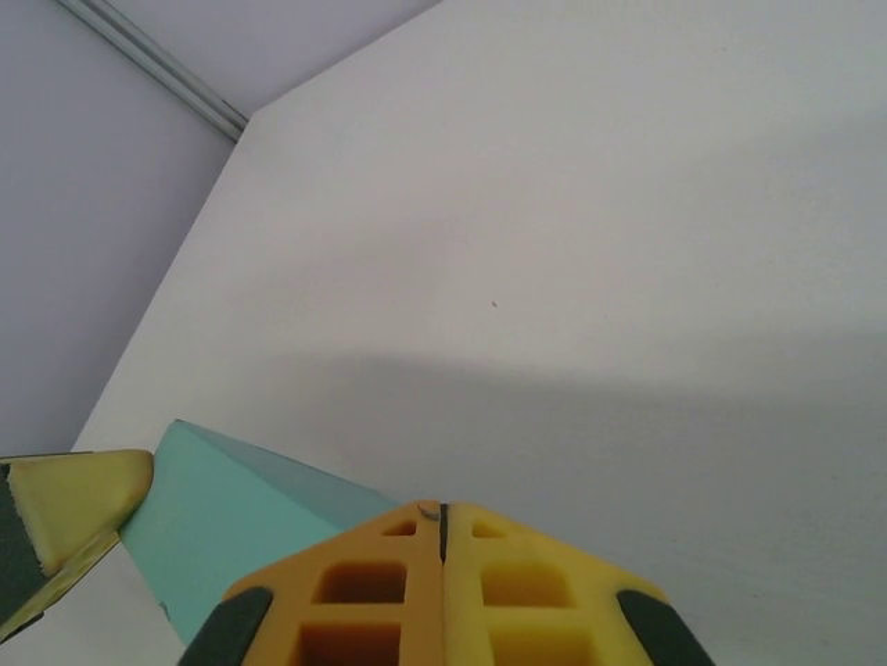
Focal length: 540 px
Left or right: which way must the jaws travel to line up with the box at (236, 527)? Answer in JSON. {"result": "left"}
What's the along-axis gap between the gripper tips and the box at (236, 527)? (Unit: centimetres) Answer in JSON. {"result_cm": 3.8}
